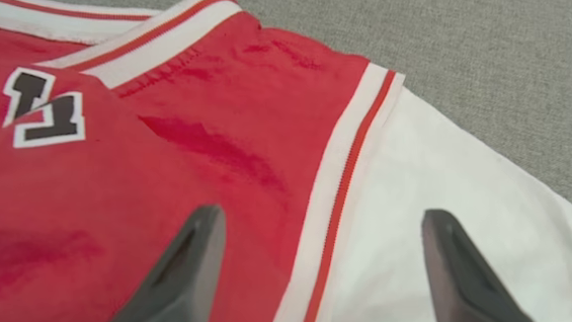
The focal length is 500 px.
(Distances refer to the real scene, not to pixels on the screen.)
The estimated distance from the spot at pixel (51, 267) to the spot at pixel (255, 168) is 8.0 cm.
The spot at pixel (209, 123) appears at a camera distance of 19.0 cm.
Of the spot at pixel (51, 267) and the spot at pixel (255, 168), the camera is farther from the spot at pixel (255, 168).
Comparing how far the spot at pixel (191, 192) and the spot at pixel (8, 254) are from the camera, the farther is the spot at pixel (191, 192).
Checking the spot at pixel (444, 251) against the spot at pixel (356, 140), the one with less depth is the spot at pixel (444, 251).
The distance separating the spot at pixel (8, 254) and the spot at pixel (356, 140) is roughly 11.8 cm.
